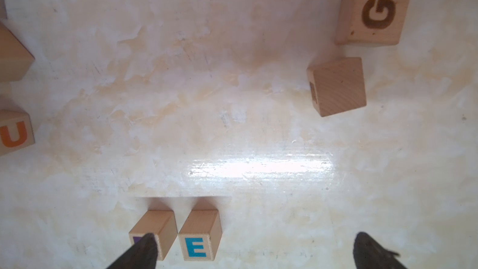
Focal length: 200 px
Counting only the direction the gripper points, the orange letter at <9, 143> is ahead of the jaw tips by 9.4cm.
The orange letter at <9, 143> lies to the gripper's left.
